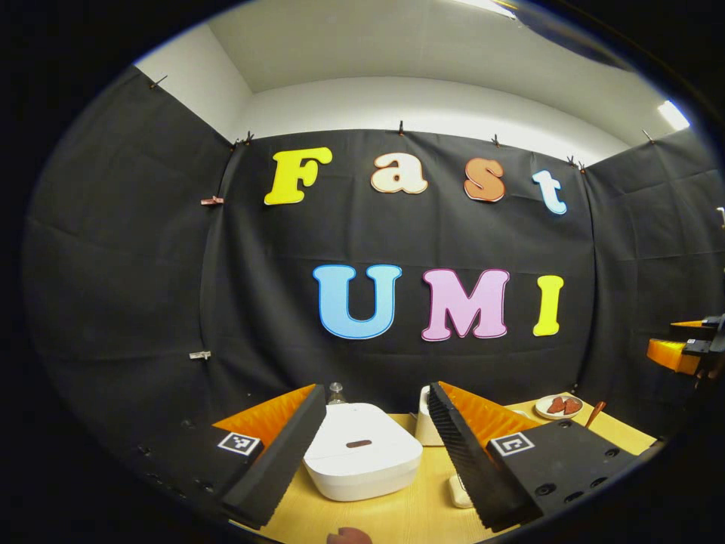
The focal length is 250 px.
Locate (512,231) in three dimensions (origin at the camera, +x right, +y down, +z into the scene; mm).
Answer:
(600, -191, 825)

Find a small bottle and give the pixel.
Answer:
[336, 393]

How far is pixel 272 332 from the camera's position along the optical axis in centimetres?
87.1

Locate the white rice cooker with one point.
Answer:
[362, 454]

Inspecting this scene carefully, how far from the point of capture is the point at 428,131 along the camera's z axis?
96.2 cm

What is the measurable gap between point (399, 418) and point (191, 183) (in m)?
1.371

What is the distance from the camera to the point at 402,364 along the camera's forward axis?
0.836 meters

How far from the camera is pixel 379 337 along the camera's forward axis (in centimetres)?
85.4

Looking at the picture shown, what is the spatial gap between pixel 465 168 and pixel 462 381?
101.6 cm

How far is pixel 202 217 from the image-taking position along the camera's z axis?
869 millimetres

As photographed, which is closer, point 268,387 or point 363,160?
point 268,387

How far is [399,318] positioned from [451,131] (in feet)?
3.440

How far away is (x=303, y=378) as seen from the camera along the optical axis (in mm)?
842

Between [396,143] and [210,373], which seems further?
[396,143]

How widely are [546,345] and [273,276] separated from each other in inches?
44.88

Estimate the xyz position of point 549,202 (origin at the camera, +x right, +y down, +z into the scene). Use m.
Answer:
(0.816, -0.362, 0.786)

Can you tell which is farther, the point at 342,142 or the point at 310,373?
the point at 342,142

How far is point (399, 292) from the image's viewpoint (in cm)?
87.3

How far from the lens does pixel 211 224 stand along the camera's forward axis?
919 mm
